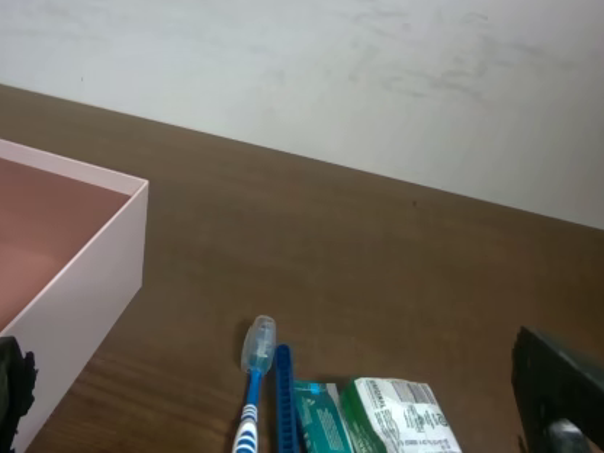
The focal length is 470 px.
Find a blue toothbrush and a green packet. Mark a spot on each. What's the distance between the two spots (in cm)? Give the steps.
Blue toothbrush: at (260, 336), depth ≈ 31.2 cm
Green packet: at (321, 426), depth ≈ 26.9 cm
Difference in the image plane ≈ 5.2 cm
Depth difference = 31.2 - 26.9 = 4.3 cm
Straight-line distance = √(difference in the image plane² + depth difference²) = √(5.2² + 4.3²) = 6.7 cm
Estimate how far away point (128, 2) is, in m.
0.588
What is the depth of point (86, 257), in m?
0.249
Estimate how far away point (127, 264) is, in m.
0.321
